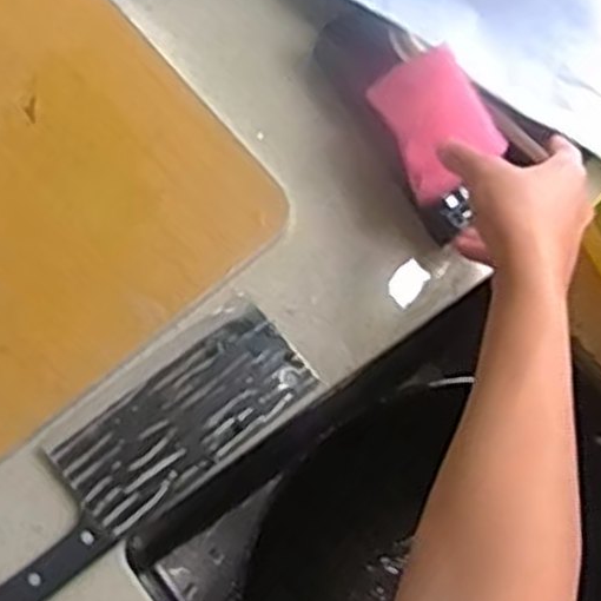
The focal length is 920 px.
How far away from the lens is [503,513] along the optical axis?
37.0cm

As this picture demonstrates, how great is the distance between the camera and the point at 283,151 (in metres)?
0.707

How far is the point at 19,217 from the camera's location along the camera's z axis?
2.116 ft

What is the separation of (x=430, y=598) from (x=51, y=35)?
0.517 m

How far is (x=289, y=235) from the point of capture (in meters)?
0.685

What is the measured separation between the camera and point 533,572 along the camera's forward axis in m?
0.350

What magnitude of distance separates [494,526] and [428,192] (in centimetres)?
31.0

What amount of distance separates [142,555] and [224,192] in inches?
13.31

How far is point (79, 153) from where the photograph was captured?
0.670 meters

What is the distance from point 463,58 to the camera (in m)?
0.673

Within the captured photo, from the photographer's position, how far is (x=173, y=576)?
0.796 m

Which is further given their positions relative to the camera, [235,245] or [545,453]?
[235,245]

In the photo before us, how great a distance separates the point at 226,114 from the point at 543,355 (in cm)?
36.6

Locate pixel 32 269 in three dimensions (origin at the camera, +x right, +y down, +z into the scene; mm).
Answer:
(-188, -22, 635)

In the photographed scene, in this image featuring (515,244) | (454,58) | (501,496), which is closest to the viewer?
(501,496)

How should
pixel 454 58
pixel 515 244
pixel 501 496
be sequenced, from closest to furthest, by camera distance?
1. pixel 501 496
2. pixel 515 244
3. pixel 454 58

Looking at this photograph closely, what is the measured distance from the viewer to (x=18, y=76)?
682mm

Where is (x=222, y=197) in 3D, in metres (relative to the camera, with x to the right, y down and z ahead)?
(-0.057, -0.074, 0.672)

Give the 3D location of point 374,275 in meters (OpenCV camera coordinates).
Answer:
(0.053, -0.018, 0.686)

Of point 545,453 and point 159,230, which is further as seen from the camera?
point 159,230

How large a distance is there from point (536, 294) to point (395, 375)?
25.5 cm

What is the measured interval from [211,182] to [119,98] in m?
0.095
